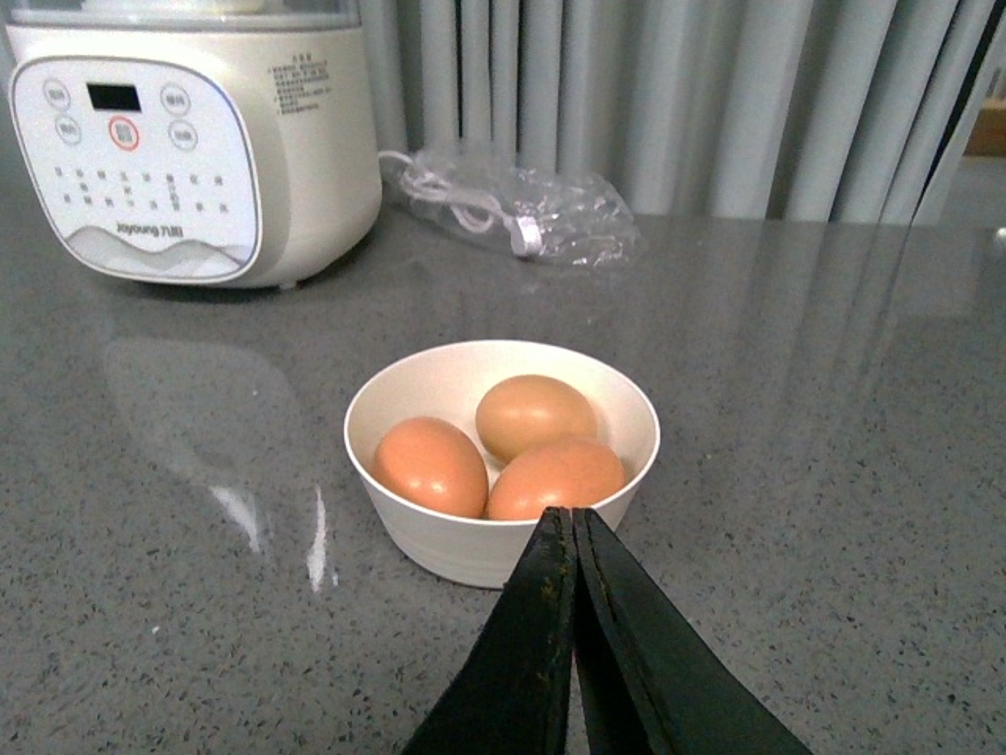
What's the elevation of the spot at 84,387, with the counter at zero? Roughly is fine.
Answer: 0 centimeters.
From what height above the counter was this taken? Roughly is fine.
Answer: 18 centimeters.
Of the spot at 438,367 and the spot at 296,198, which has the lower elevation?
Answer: The spot at 438,367.
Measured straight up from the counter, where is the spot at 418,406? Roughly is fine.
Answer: 3 centimeters.
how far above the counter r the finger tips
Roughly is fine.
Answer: 11 centimeters.
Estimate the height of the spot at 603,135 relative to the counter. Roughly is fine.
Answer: 7 centimeters.
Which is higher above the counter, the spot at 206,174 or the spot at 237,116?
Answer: The spot at 237,116.
